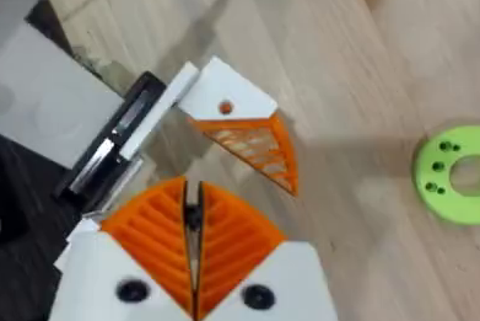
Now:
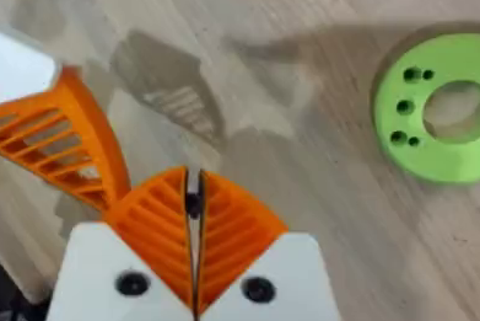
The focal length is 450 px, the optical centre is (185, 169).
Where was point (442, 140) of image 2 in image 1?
[460, 193]
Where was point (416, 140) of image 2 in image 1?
[443, 190]
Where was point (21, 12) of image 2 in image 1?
[169, 59]
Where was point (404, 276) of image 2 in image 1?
[419, 291]
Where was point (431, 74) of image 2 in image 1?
[458, 148]
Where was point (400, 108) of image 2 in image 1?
[434, 167]
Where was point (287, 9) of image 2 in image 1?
[365, 89]
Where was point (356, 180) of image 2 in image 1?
[394, 215]
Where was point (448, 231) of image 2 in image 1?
[455, 261]
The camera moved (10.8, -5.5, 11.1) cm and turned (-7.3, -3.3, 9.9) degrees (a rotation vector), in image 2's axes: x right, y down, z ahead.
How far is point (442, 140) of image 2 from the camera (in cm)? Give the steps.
Match in image 1: (460, 193)
Lens distortion: small
With the camera's turn undone = (460, 193) rotated by (7.3, 3.3, -9.9) degrees = (494, 83)
Disparity in y = 83 − 140 = -57 px
Pixels from centre = 83 − 169 = -86 px
Depth = (focal length × move down − pixels from centre × move ahead) / disparity = (450 × (-5.5) − (-86) × 11.1) / (-57) = (-2475 − (-954.6)) / (-57) = -1520.4 / (-57) = 26.7 cm
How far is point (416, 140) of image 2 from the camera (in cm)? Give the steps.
Match in image 1: (443, 190)
Lens distortion: small
With the camera's turn undone = (443, 190) rotated by (7.3, 3.3, -9.9) degrees = (476, 83)
Disparity in x = 476 − 416 = 60 px
Pixels from centre = 476 − 185 = 291 px
Depth = (focal length × move right − pixels from centre × move ahead) / disparity = (450 × 10.8 − 291 × 11.1) / 60 = (4860 − 3230.1) / 60 = 1629.9 / 60 = 27.2 cm
